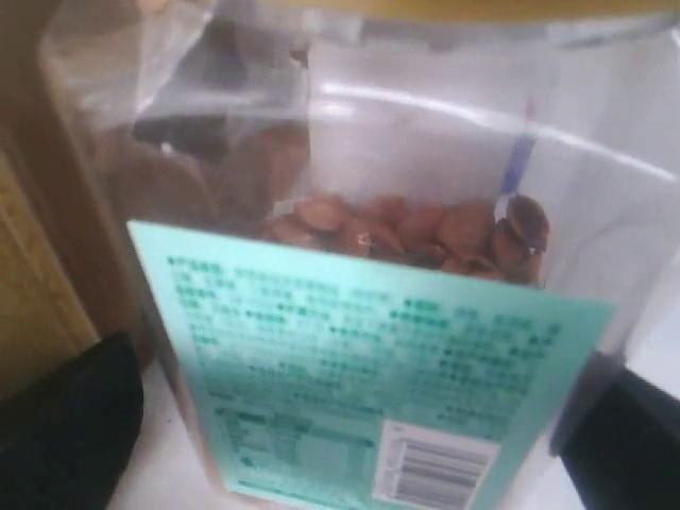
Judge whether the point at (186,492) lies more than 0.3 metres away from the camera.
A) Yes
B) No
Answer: B) No
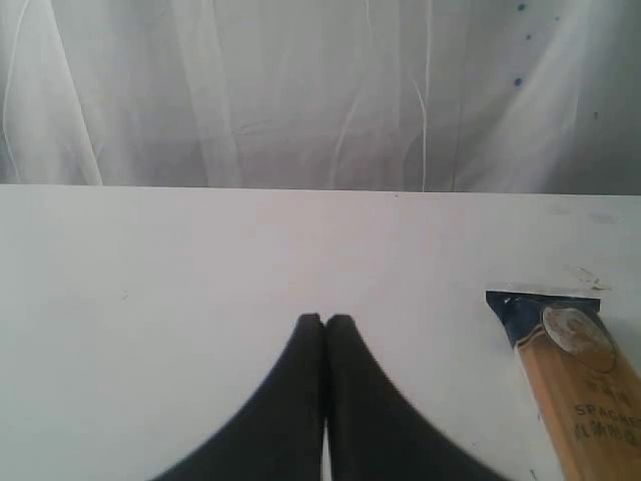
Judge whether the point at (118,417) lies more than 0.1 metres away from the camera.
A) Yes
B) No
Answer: A) Yes
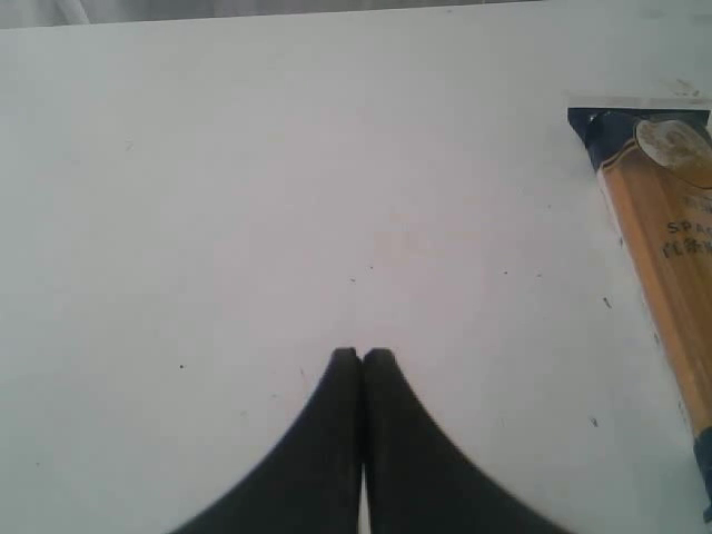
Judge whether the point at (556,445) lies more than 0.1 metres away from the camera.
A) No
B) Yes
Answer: B) Yes
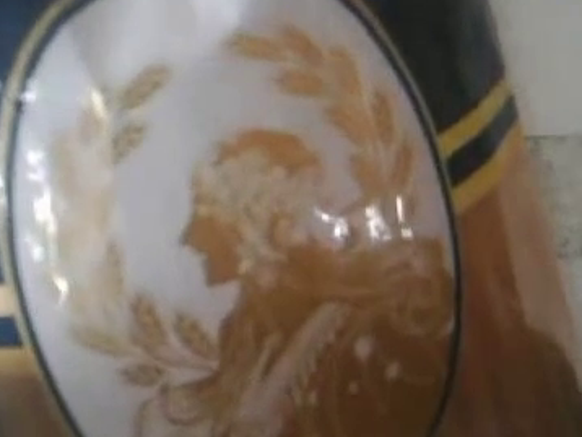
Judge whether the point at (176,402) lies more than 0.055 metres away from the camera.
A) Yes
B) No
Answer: A) Yes
